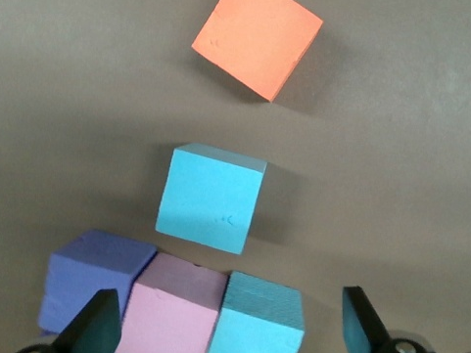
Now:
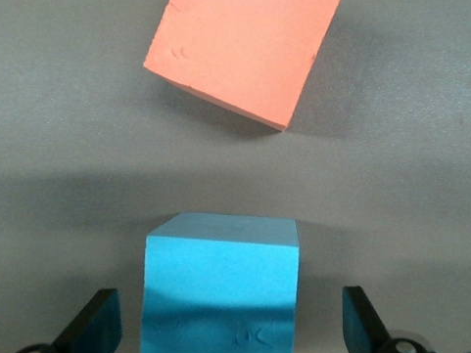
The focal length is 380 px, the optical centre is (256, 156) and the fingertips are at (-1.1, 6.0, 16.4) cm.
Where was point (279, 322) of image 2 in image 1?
[243, 214]
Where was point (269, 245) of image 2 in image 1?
[246, 168]
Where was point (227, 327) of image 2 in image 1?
[212, 211]
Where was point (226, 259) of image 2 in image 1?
[219, 172]
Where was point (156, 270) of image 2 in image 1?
[176, 170]
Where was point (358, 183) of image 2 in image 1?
[314, 146]
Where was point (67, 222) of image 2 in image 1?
[113, 134]
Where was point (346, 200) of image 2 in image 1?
[303, 156]
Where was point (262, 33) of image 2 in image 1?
[267, 42]
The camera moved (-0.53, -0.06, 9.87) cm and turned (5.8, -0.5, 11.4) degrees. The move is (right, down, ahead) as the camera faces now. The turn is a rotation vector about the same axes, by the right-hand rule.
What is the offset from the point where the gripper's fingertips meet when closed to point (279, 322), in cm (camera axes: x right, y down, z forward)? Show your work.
Same point in image 1: (243, 214)
Lens distortion: small
Corrected for the turn = (243, 214) rotated by (-5.8, 0.5, -11.4) degrees = (262, 255)
Shift in y = 255 - 322 = -67 px
Pixels from centre = 255 - 156 = 99 px
Depth = (focal length * move down - pixels from centre * move ahead) / shift = (380 * (-0.06) - 99 * 9.87) / (-67) = (-22.8 - 977.13) / (-67) = -999.93 / (-67) = 14.9 cm
Right of the camera = (x - centre x) * depth / focal length = (279 - 256) * 14.9 / 380 = 0.9 cm
Down from the camera = (y - centre y) * depth / focal length = (322 - 156) * 14.9 / 380 = 6.5 cm
From the fingertips = (right, down, depth) - fingertips = (0.9, 6.5, 14.9) - (-1.1, 6.0, 16.4) = (2.0, 0.5, -1.5) cm
Between the fingers? yes
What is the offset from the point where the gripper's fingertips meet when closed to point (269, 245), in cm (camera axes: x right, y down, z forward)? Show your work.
Same point in image 1: (246, 168)
Lens distortion: small
Corrected for the turn = (246, 168) rotated by (-5.8, 0.5, -11.4) degrees = (256, 208)
Shift in y = 208 - 245 = -37 px
Pixels from centre = 208 - 156 = 52 px
Depth = (focal length * move down - pixels from centre * move ahead) / shift = (380 * (-0.06) - 52 * 9.87) / (-37) = (-22.8 - 513.24) / (-37) = -536.04 / (-37) = 14.5 cm
Right of the camera = (x - centre x) * depth / focal length = (269 - 256) * 14.5 / 380 = 0.5 cm
Down from the camera = (y - centre y) * depth / focal length = (245 - 156) * 14.5 / 380 = 3.4 cm
From the fingertips = (right, down, depth) - fingertips = (0.5, 3.4, 14.5) - (-1.1, 6.0, 16.4) = (1.6, -2.6, -1.9) cm
Between the fingers? no
